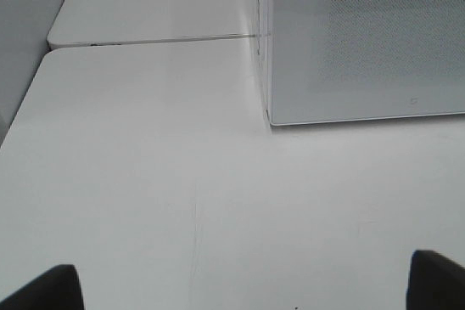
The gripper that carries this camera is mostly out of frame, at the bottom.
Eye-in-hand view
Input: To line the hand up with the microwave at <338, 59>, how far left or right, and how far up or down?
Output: 106 millimetres to the right and 37 millimetres up
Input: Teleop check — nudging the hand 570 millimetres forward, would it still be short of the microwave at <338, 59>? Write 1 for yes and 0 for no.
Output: 0
